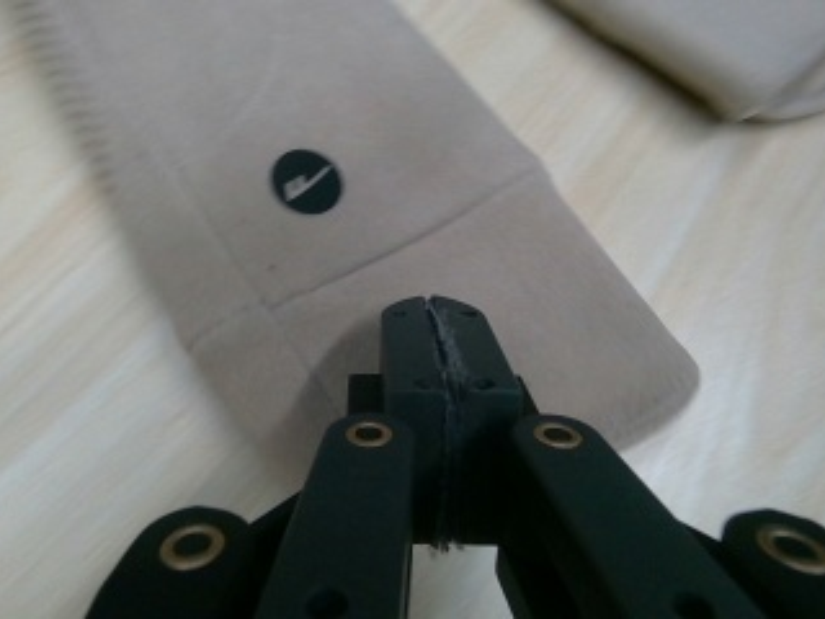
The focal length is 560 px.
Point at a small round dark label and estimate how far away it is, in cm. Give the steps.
Pixel: (305, 174)
Endpoints: (274, 166), (336, 197)
Apparent span = √((336 − 274)² + (197 − 166)²) = 69 px
True span ≈ 1.5 cm
Distance from the camera = focal length × true span ÷ apparent span = 560 × 1.5 ÷ 69 = 12.2 cm
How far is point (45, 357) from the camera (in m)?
0.112
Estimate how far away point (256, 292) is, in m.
0.106
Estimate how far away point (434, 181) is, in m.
0.127
